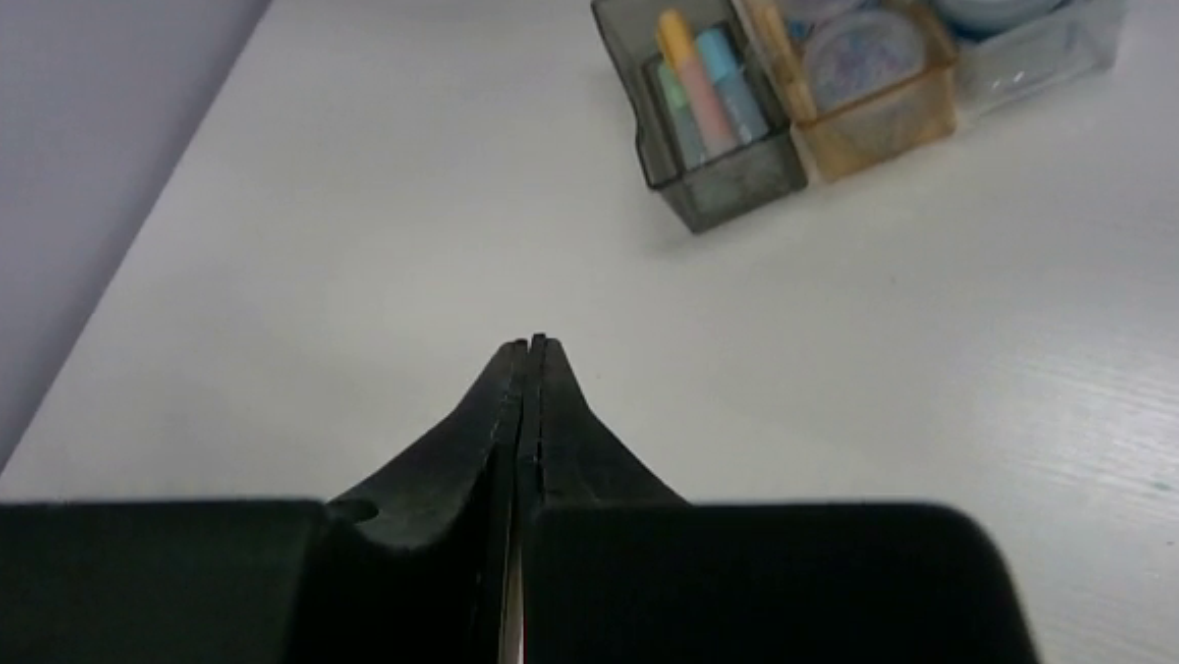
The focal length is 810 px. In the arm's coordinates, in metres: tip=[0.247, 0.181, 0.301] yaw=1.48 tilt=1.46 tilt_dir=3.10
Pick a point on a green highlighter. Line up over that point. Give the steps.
Green highlighter: at (675, 96)
Where the gripper would land: (841, 596)
Error right in the picture ≈ -0.037 m
Error up in the picture ≈ 0.289 m
Picture right, in the arm's axes = (cos(yaw), sin(yaw)) = (cos(1.48), sin(1.48)) = (0.091, 0.996)
Picture up, in the arm's axes = (-sin(yaw), cos(yaw)) = (-0.996, 0.091)
Move = error right × picture right + error up × picture up = -0.037 × (0.091, 0.996) + 0.289 × (-0.996, 0.091) = (-0.291, -0.011) m
Goal = tip + move = (0.247, 0.181) + (-0.291, -0.011) = (-0.044, 0.170) m
Distance to move = √((-0.291)² + (-0.011)²) = 0.291 m
Lined up to begin with (within 0.02 m)? 0.291 ≥ 0.02, so no
